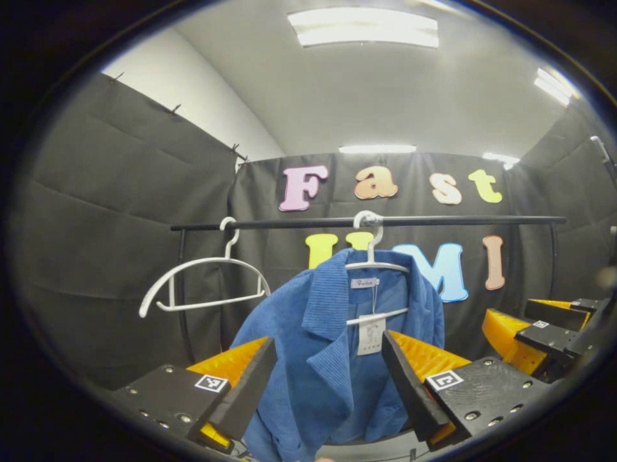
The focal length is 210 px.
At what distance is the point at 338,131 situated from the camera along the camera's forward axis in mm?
2585

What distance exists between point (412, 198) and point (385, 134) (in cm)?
206.2

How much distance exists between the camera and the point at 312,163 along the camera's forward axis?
4.242ft

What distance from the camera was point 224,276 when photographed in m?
1.078

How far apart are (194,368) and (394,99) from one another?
8.830 ft

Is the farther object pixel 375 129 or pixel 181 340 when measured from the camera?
pixel 375 129

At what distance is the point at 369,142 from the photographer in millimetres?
2706

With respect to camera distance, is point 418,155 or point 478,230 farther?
point 418,155

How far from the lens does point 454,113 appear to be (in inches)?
62.93

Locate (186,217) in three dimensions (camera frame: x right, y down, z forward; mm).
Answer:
(-677, -84, 988)

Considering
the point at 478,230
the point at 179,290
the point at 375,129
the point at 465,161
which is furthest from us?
the point at 375,129

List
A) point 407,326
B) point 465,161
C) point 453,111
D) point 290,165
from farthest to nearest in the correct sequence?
point 453,111 → point 290,165 → point 465,161 → point 407,326

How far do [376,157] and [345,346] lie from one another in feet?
4.108

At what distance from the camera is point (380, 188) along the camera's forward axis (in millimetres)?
1082

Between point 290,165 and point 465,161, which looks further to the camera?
point 290,165

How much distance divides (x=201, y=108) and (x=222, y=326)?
191.6 cm

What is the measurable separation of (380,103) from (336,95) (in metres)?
0.531

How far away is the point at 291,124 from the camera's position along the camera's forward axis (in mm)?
2513

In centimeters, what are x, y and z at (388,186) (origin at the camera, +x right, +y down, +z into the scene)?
(44.7, -28.9, 107.0)

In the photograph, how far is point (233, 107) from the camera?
5.809ft

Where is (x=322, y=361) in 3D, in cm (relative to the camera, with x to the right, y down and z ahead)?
(1.4, 17.8, 19.9)

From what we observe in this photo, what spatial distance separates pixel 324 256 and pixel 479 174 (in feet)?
3.405

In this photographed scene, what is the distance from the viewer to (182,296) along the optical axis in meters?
0.452
